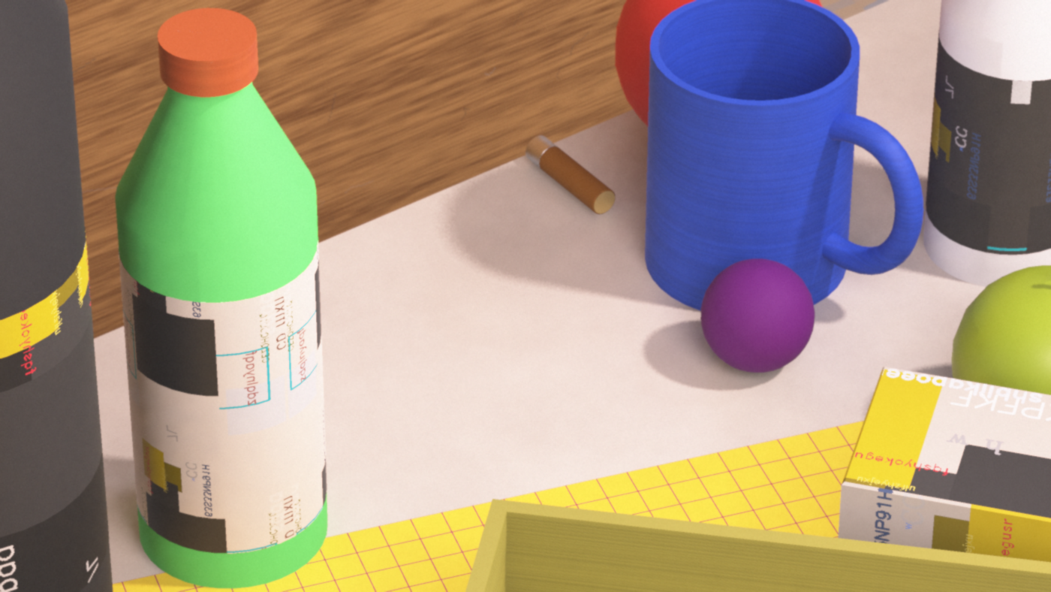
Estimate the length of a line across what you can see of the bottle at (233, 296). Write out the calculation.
True size ≈ 6.2 cm
Edges: (122, 304), (319, 291)
Size in pixels = √((319 - 122)² + (304 - 291)²) = 197 px
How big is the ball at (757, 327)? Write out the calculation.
True size ≈ 3.9 cm
Edges: (757, 258), (757, 372)
Size in pixels = 372 - 258 = 114 px
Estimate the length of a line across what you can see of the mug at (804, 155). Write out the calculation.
True size ≈ 9.6 cm
Edges: (647, 155), (907, 155)
Size in pixels = 907 - 647 = 260 px
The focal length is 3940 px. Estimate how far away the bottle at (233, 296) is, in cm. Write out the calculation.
Distance from the camera = focal length · true size / size in pixels = 3940 · 6.2 / 197 = 124.0 cm
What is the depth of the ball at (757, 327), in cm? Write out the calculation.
Distance from the camera = focal length · true size / size in pixels = 3940 · 3.9 / 114 = 134.8 cm
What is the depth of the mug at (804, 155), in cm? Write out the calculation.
Distance from the camera = focal length · true size / size in pixels = 3940 · 9.6 / 260 = 145.5 cm
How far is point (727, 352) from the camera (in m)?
1.363
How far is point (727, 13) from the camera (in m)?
1.412
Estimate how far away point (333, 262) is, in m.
1.433
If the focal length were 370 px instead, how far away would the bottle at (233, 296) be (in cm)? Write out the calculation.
Distance from the camera = focal length · true size / size in pixels = 370 · 6.2 / 197 = 11.6 cm
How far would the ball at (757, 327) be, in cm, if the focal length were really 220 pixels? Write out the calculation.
Distance from the camera = focal length · true size / size in pixels = 220 · 3.9 / 114 = 7.5 cm
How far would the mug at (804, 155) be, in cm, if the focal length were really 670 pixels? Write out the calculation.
Distance from the camera = focal length · true size / size in pixels = 670 · 9.6 / 260 = 24.7 cm
